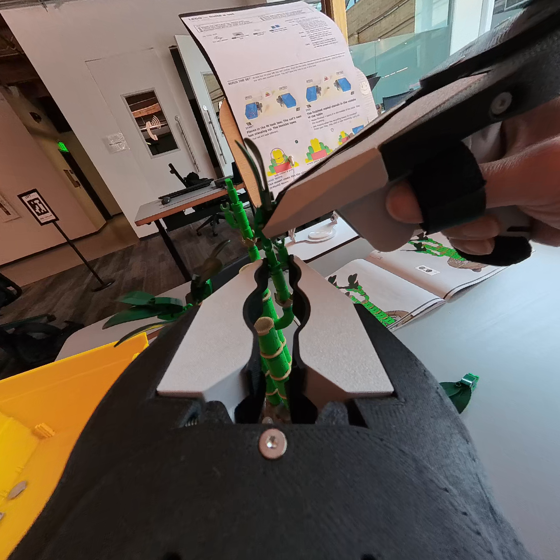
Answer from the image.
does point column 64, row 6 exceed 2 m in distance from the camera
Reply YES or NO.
YES
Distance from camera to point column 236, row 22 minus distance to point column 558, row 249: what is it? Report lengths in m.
0.10 m
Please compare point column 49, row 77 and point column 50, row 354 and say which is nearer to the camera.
point column 50, row 354
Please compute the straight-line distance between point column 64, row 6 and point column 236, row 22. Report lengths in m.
4.46 m
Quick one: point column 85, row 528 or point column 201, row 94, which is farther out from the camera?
point column 201, row 94
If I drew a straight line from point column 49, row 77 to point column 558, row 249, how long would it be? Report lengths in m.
5.02 m
